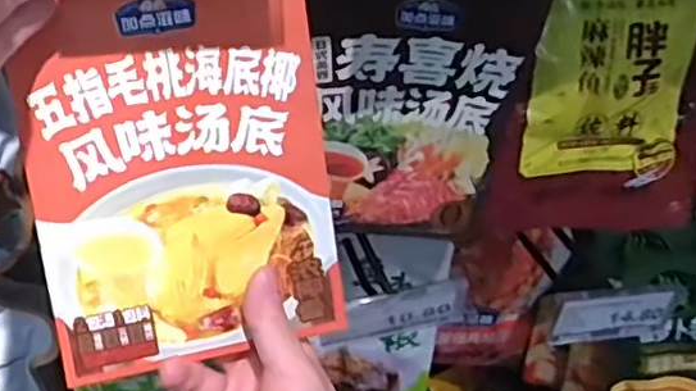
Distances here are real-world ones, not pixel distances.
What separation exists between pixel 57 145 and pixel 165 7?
0.266ft

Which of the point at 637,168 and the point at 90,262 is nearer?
the point at 90,262

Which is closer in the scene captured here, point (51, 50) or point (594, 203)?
point (51, 50)

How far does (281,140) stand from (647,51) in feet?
1.034

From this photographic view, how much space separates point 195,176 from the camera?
338mm

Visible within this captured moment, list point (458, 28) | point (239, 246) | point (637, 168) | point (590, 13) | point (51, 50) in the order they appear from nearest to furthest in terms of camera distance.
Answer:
point (51, 50) → point (239, 246) → point (458, 28) → point (590, 13) → point (637, 168)

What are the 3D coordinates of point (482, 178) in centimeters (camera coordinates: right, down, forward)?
(8.8, -1.3, 49.2)

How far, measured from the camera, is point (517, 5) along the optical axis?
418mm

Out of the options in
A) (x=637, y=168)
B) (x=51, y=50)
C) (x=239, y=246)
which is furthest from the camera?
(x=637, y=168)

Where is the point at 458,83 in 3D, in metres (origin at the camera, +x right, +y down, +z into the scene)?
(0.066, -0.068, 0.440)

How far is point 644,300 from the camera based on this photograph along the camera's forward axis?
0.564m

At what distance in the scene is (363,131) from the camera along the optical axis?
450 mm

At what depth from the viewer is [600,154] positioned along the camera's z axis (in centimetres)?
56.1

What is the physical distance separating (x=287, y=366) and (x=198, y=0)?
0.576ft

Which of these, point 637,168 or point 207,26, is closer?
point 207,26

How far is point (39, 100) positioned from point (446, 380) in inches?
28.91

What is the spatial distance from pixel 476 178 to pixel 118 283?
251 millimetres

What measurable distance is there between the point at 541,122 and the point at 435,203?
103 mm

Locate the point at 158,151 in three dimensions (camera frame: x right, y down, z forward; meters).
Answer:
(-0.089, -0.021, 0.330)

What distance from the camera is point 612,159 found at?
1.867 feet

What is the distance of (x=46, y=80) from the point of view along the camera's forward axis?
1.019ft

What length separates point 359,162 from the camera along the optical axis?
464mm

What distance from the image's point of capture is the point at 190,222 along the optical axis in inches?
13.45
